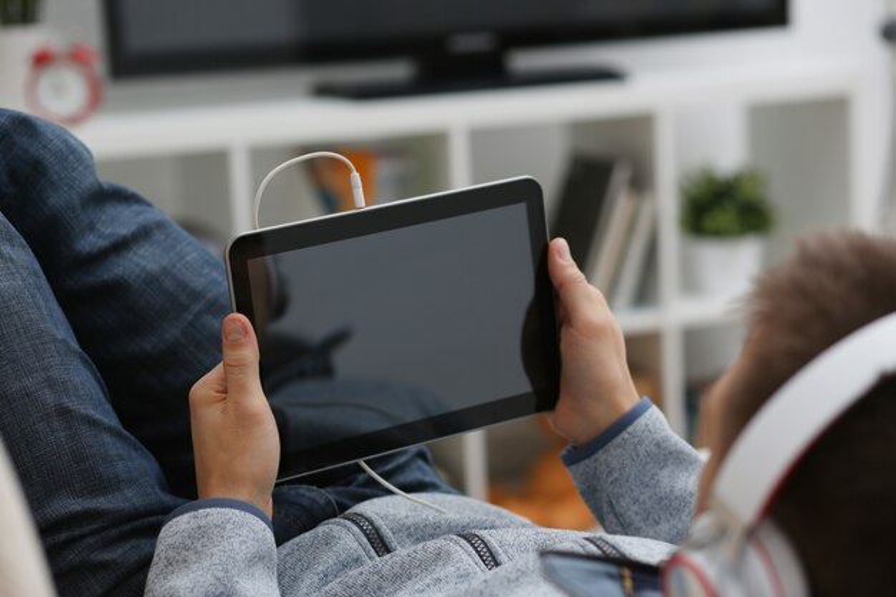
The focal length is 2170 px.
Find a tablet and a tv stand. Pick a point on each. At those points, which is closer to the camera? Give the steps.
Tablet: at (400, 321), depth ≈ 181.9 cm
Tv stand: at (464, 79), depth ≈ 355.7 cm
Depths: 181.9 < 355.7
Closer to the camera: tablet
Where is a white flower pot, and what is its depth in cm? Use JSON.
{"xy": [723, 264], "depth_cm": 369.0}
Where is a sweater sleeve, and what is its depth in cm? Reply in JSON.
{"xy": [639, 477], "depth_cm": 178.9}
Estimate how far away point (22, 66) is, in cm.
320.1
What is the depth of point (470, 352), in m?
1.828
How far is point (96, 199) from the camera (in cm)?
182.1
